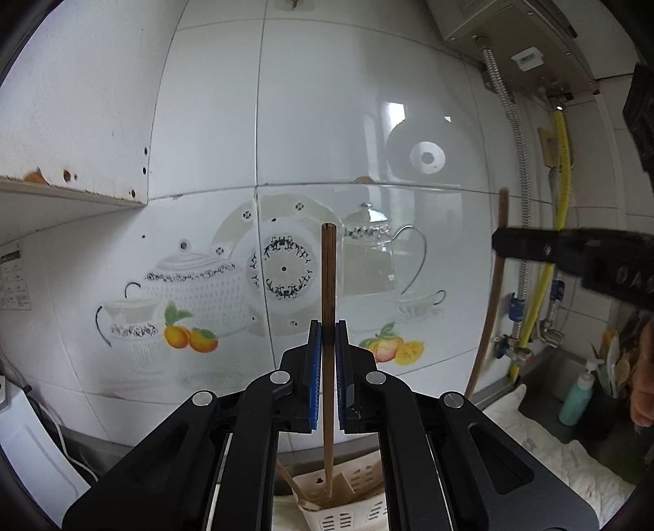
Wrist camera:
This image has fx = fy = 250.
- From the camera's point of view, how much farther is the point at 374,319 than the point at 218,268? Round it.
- 0.05 m
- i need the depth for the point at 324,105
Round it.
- 0.24 m
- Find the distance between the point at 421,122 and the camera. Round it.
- 0.28 m
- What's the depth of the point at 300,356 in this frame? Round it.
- 0.10 m
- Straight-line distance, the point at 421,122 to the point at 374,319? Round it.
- 0.26 m
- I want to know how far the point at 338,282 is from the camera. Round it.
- 0.28 m
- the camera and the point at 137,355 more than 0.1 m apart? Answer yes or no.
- yes
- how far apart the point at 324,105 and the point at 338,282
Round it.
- 0.20 m
